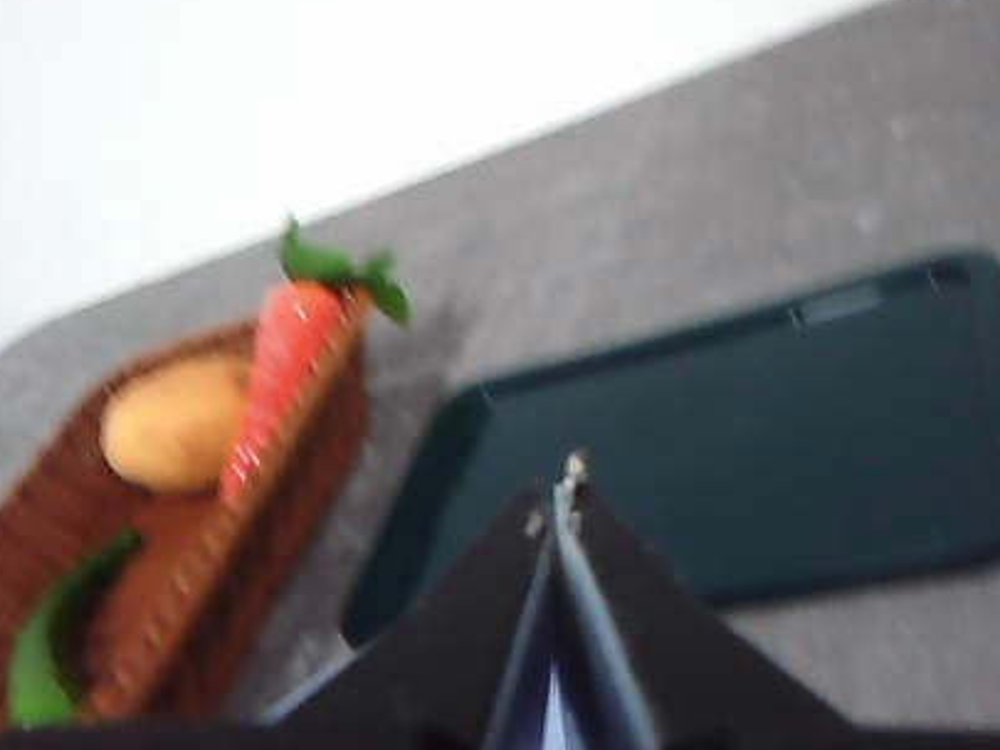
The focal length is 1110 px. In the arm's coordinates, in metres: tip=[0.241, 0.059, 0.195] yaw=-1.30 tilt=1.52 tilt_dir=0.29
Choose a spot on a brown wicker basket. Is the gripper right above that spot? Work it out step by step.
Brown wicker basket: at (171, 632)
Where the gripper would land: below the image
Offset right in the image: about -0.199 m
Offset up in the image: about 0.199 m
Image right, in the arm's axes = (cos(yaw), sin(yaw)) = (cos(-1.30), sin(-1.30)) = (0.267, -0.964)
Image up, in the arm's axes = (-sin(yaw), cos(yaw)) = (0.964, 0.267)
Move = offset right * image right + offset up * image up = -0.199 * (0.267, -0.964) + 0.199 * (0.964, 0.267) = (0.139, 0.245) m
New position = tip + move = (0.241, 0.059) + (0.139, 0.245) = (0.380, 0.304) m
Length of the move = sqrt(0.139^2 + 0.245^2) = 0.282 m
Lined up (within 0.02 m)? 0.282 >= 0.02, so no
